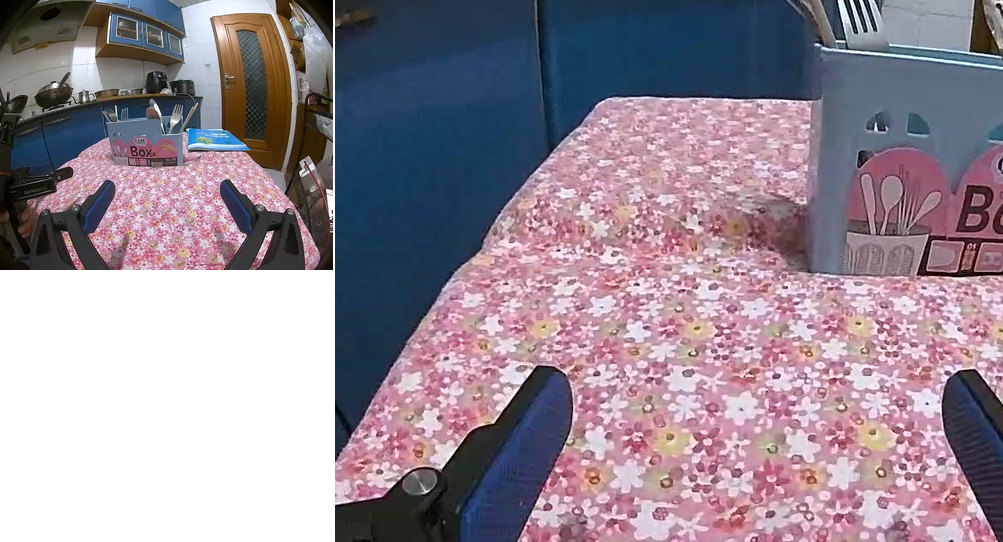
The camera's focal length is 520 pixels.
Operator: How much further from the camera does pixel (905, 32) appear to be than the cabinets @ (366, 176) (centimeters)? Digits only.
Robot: 90.3
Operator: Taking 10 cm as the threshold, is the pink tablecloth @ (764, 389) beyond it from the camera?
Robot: yes
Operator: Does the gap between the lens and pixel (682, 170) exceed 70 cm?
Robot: no
